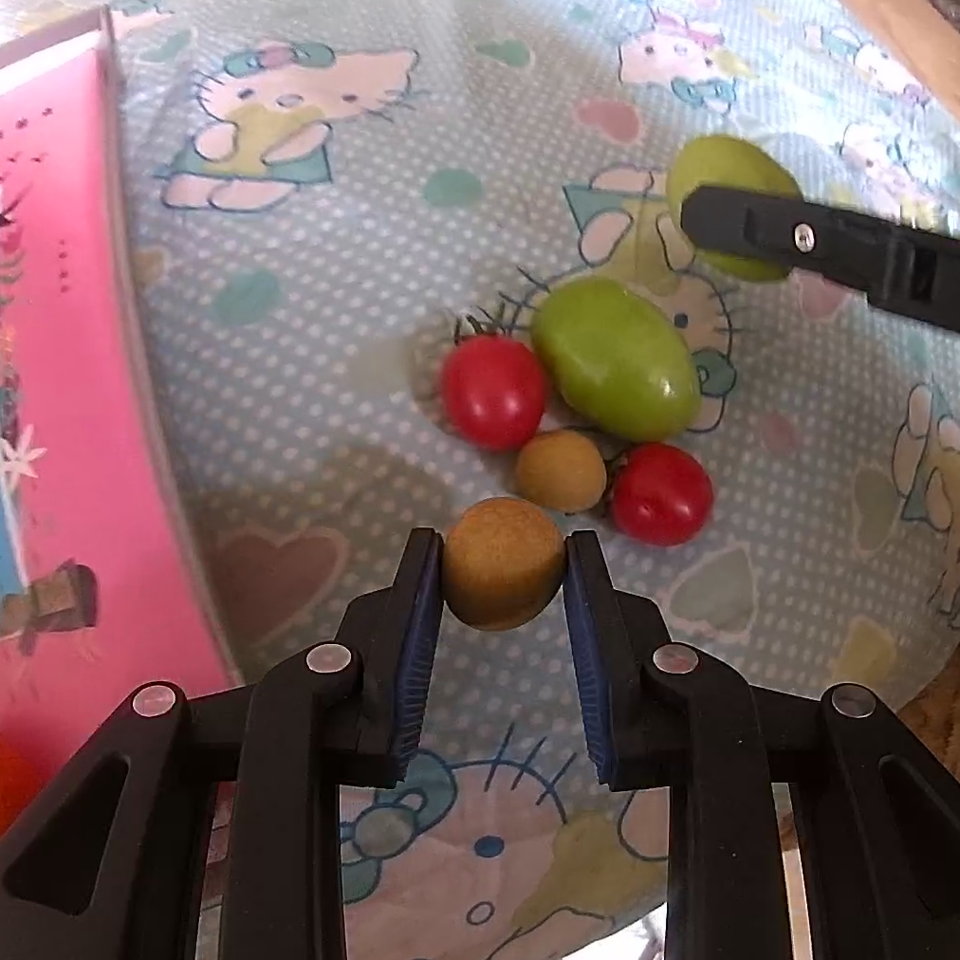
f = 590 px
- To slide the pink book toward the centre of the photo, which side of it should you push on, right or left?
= left
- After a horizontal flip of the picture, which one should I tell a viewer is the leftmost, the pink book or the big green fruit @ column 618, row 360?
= the big green fruit
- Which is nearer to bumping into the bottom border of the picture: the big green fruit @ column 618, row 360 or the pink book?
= the pink book
